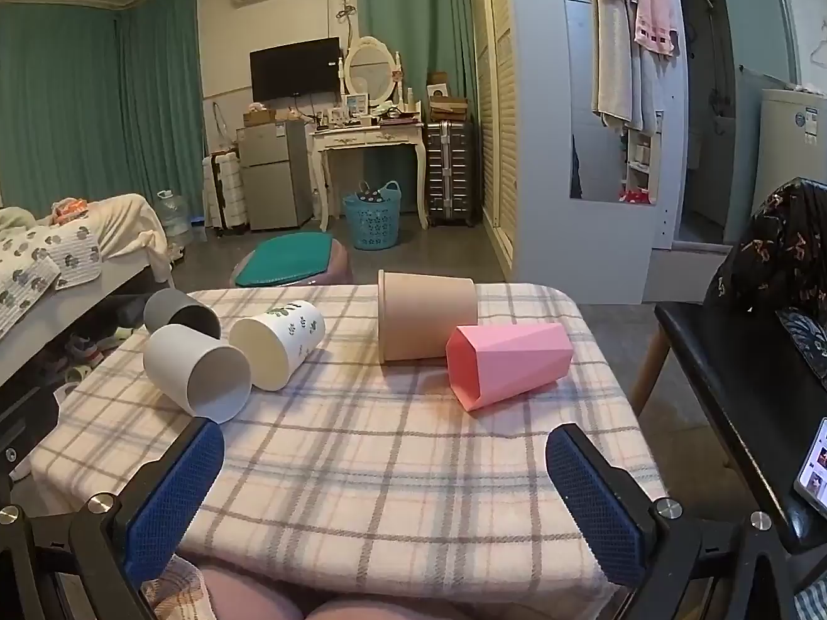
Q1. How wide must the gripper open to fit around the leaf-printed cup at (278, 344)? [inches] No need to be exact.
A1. 2 in

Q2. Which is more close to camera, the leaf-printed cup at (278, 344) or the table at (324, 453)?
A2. The table

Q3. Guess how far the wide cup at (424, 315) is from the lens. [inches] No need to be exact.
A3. 13 in

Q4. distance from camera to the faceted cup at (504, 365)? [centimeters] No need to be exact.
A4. 28 cm

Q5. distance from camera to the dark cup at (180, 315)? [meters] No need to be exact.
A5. 0.36 m

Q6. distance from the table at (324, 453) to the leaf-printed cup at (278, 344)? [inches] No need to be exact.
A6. 4 in

